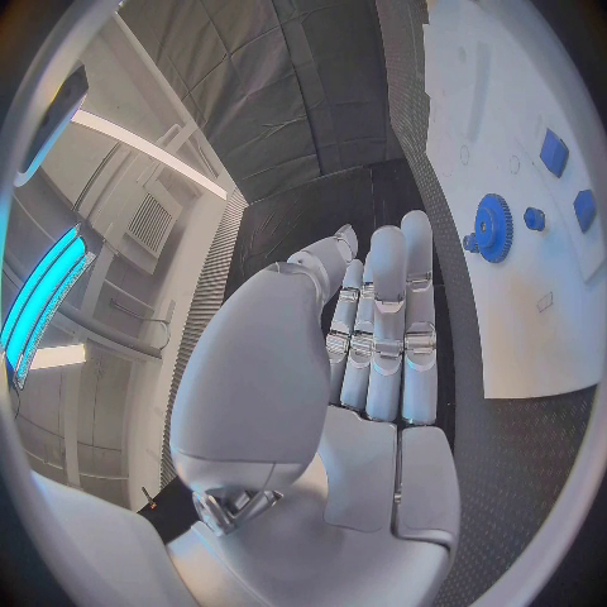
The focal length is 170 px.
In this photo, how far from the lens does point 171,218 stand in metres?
1.38

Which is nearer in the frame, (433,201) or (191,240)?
(433,201)

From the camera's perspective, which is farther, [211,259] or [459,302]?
[211,259]

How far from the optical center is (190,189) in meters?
1.71

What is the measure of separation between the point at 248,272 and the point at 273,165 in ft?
2.27

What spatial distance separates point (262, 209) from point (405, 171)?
3.421ft

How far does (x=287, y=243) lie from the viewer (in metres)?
0.97

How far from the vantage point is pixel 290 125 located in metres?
0.90

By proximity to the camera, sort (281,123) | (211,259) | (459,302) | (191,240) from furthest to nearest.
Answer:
(191,240)
(211,259)
(281,123)
(459,302)

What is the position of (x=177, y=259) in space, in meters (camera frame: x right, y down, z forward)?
(-1.436, -0.402, 1.558)

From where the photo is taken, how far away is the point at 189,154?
5.495 feet

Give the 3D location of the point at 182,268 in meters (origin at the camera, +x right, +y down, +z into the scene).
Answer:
(-1.287, -0.301, 1.485)

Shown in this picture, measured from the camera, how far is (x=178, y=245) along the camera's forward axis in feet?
5.33

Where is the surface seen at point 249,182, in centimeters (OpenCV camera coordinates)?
(-45.8, -78.6, 119.6)

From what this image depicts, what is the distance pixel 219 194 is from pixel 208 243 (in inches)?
22.63

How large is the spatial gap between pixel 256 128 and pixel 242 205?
0.54m

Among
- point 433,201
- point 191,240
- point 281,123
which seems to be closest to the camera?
point 433,201

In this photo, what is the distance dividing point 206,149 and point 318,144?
2108 mm

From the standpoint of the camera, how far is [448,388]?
1.729ft

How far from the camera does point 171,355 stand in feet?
3.92

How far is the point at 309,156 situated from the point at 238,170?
56.1 cm

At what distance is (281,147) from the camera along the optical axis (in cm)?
100.5

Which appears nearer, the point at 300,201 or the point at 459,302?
the point at 459,302
